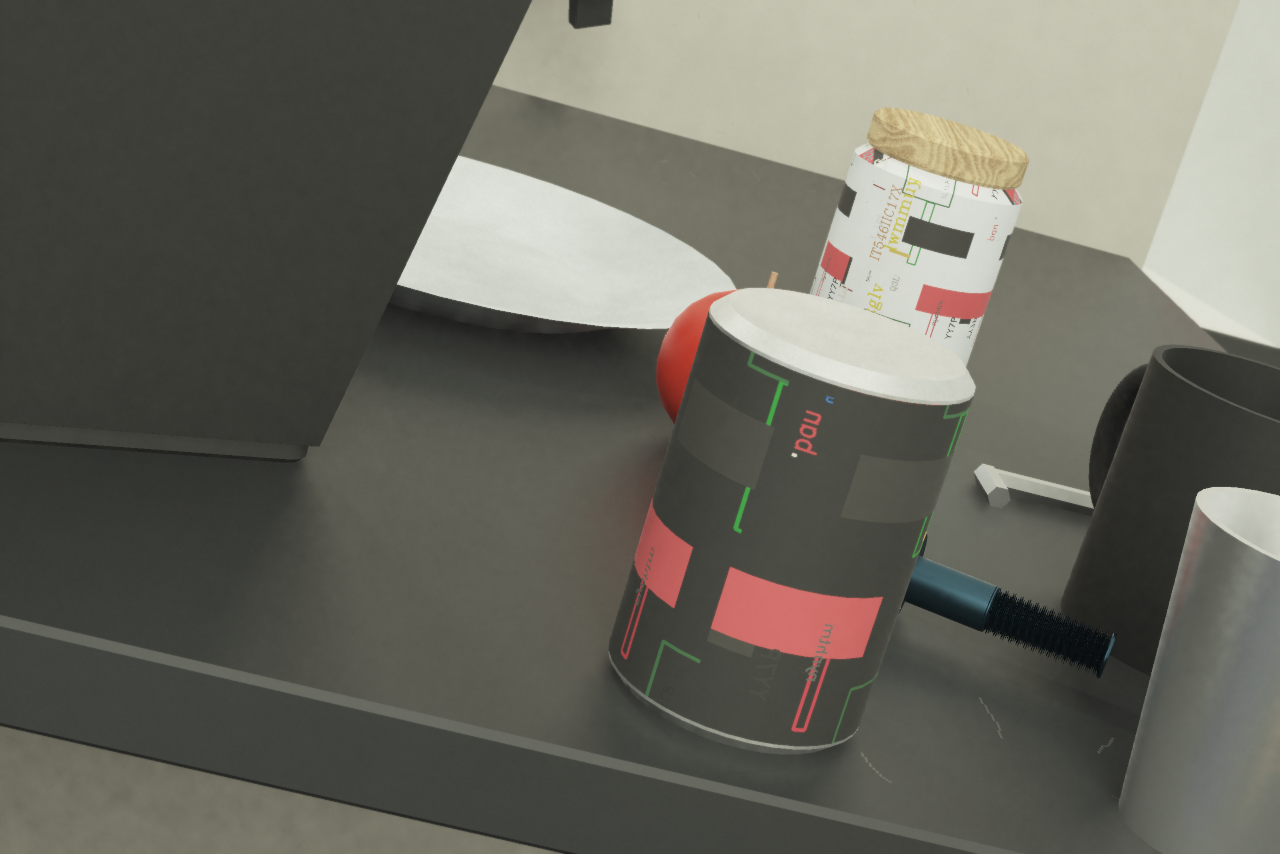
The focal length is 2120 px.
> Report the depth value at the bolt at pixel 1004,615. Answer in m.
0.671
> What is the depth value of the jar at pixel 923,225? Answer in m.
0.896
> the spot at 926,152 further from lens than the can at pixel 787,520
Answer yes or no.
yes
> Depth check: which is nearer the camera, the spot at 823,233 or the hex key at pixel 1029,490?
hex key at pixel 1029,490
